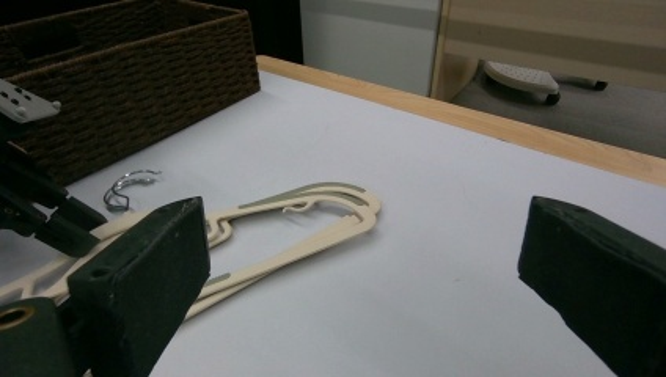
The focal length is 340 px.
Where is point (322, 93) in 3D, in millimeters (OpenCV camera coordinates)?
(-15, -150, 542)

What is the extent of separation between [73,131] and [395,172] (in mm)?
357

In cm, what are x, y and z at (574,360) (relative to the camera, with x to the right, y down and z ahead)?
(15.7, 11.2, 22.0)

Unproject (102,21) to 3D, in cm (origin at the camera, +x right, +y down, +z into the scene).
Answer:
(-38.4, -27.9, 56.6)

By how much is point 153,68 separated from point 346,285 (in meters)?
0.348

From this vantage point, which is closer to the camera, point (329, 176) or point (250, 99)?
point (329, 176)

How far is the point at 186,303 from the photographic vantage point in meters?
0.081

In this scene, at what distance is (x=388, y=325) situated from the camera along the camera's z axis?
245mm

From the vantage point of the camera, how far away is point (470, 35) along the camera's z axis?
1.346m

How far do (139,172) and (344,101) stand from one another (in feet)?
0.967

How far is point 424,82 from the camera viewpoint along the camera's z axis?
60.56 inches

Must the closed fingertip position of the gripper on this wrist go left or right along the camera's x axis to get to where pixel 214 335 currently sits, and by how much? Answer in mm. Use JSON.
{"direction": "left", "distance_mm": 95}

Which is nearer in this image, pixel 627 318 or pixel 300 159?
pixel 627 318

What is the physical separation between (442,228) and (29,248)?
1.273ft

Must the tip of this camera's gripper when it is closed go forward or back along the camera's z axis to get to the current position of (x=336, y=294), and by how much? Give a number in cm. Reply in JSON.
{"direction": "forward", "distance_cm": 15.4}

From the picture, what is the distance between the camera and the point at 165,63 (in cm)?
42.1

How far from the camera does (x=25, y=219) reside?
25.5 cm

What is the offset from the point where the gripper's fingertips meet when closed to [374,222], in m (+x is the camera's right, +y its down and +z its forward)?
(0.030, 0.025, 0.204)

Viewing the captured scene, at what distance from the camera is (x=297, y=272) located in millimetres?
285

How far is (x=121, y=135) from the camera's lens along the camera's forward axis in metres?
0.411

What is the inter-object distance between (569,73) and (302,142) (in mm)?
1232

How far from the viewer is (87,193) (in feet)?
1.245

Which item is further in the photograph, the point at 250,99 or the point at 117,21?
the point at 117,21

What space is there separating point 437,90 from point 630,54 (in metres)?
0.665

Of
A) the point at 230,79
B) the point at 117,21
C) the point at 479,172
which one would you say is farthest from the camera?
the point at 117,21

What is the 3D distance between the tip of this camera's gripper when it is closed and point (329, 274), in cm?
18.2

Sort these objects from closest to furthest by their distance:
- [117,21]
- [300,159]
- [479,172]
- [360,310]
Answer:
1. [360,310]
2. [479,172]
3. [300,159]
4. [117,21]
